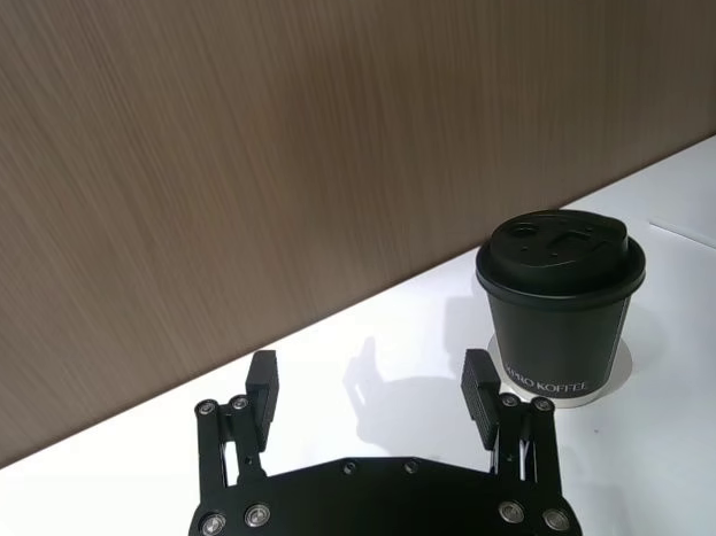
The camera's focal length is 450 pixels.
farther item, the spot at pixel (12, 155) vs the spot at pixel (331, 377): spot at pixel (331, 377)
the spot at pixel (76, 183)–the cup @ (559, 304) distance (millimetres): 300
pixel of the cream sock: Not visible
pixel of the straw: Straw not found
